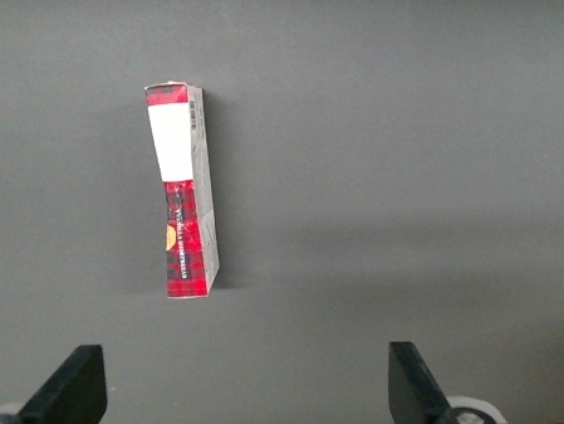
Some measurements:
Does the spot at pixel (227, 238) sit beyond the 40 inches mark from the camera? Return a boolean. false
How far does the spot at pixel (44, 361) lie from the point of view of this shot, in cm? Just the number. 60
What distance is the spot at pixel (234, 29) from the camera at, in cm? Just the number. 49
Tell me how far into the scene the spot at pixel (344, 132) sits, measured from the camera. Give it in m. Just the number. 0.52
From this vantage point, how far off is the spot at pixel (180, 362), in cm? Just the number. 58
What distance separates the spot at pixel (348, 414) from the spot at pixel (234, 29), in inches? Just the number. 18
